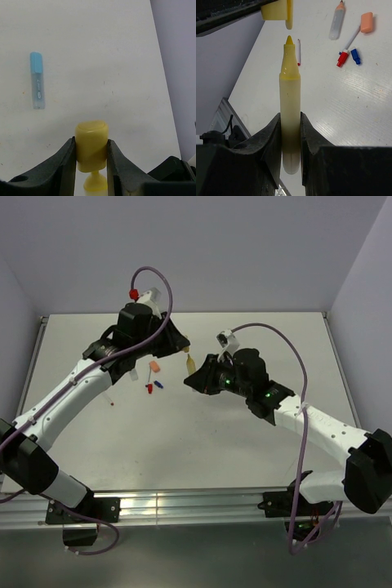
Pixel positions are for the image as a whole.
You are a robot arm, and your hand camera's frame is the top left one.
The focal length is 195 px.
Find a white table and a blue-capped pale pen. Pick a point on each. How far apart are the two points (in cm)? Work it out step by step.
White table: pixel (106, 44), depth ≈ 53.6 cm
Blue-capped pale pen: pixel (36, 79), depth ≈ 39.9 cm
Gap across the image ≈ 19.2 cm
Depth gap = 53.6 - 39.9 = 13.7 cm
Straight-line distance = √(gap across the image² + depth gap²) = √(19.2² + 13.7²) = 23.6 cm
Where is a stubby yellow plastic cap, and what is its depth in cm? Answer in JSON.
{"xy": [91, 144], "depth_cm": 13.5}
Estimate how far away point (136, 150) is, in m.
0.576
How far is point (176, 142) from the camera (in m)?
0.705
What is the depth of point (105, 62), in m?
0.530
